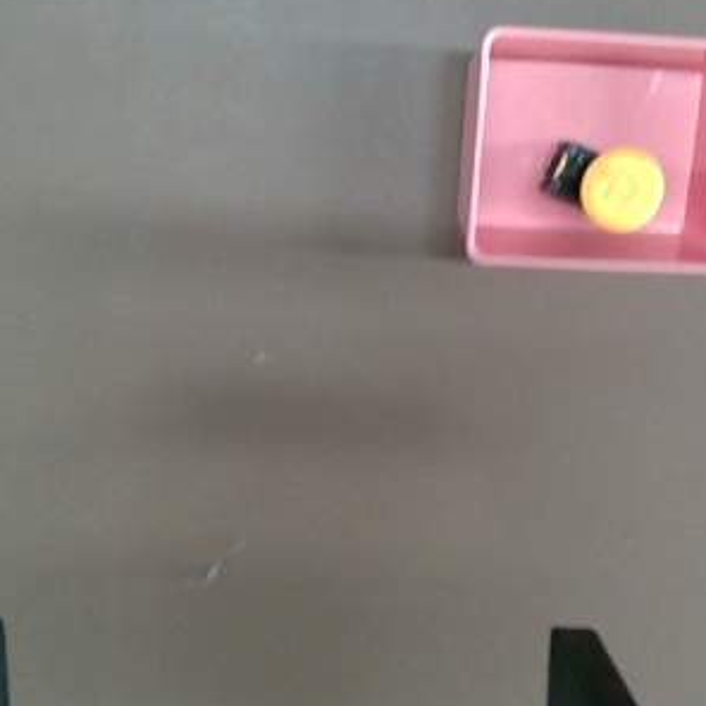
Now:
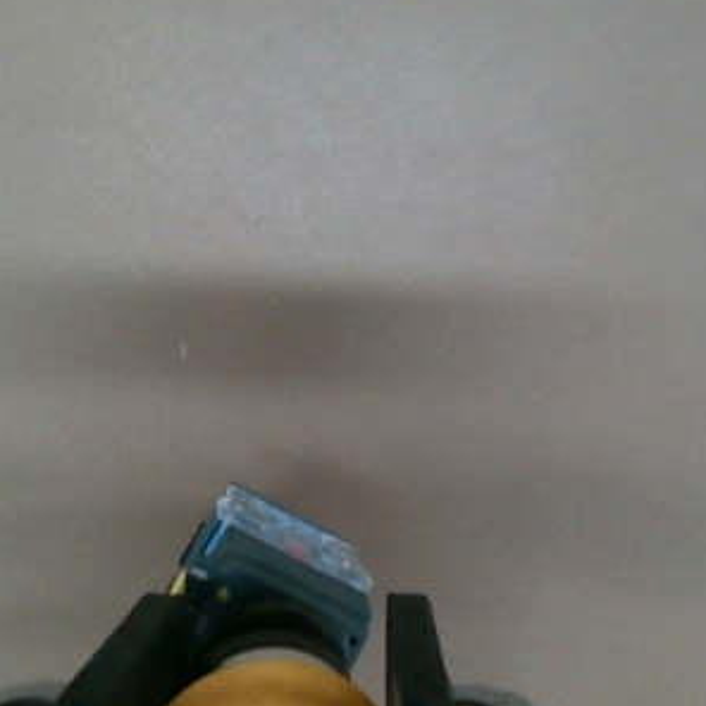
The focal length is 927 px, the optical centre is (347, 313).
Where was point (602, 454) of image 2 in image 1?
[153, 174]
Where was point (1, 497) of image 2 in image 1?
out of view
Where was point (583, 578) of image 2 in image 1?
[146, 249]
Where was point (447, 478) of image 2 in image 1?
[61, 187]
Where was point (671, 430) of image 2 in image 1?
[194, 161]
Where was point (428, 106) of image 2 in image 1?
out of view
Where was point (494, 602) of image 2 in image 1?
[94, 262]
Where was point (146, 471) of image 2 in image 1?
out of view
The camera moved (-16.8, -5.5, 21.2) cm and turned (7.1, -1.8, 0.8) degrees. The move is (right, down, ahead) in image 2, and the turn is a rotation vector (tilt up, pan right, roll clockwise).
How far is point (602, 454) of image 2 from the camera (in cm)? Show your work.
Same point in image 1: (153, 174)
Lens distortion: small
Corrected for the turn = (153, 174) rotated by (-7.1, 1.8, -0.8) degrees = (184, 293)
Parallax in x = 184 - 602 = -418 px
Pixels from centre = 184 - 347 = -163 px
Depth = (focal length * move right - pixels from centre * move ahead) / parallax = (927 * (-16.8) - (-163) * 21.2) / (-418) = (-15573.6 - (-3455.6)) / (-418) = -12118 / (-418) = 29.0 cm
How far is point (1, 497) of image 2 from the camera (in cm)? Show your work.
Same point in image 1: out of view, so can't triangulate
Depth by eye ≈ 28.4 cm
